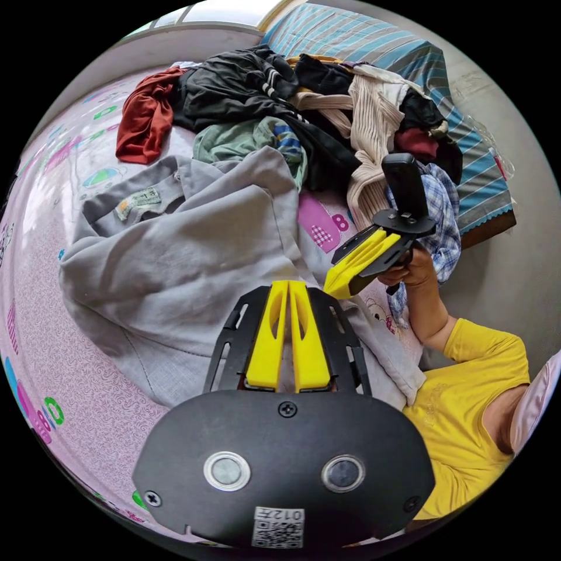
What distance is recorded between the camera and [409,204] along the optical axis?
0.456 ft

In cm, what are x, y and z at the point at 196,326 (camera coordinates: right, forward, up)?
(-7.6, 13.2, -3.7)

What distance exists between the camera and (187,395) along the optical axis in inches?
4.89

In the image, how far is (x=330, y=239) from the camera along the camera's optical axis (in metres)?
0.261

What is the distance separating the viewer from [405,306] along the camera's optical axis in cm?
30.5

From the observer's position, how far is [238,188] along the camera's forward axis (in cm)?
15.6

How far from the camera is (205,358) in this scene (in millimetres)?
139

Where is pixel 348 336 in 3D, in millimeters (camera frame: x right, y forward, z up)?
(35, 80, -27)

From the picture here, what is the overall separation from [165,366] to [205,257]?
11.2cm

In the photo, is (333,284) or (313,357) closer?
(313,357)

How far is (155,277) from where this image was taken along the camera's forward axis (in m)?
0.114

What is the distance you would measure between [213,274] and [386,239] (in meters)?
0.170

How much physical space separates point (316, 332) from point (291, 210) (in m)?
0.148

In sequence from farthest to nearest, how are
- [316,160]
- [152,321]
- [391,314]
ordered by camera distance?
[391,314]
[316,160]
[152,321]

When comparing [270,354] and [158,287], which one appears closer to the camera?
[270,354]

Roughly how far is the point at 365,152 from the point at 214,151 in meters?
0.338

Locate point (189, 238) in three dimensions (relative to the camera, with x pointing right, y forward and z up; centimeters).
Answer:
(-8.0, 12.6, 4.0)

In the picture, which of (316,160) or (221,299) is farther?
(316,160)

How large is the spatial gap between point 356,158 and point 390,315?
30.4cm

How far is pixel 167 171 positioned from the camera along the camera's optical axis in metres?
0.157

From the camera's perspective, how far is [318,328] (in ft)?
0.278

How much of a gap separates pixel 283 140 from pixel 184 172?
0.180 meters

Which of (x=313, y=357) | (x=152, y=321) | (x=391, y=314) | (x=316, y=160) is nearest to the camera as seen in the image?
(x=313, y=357)
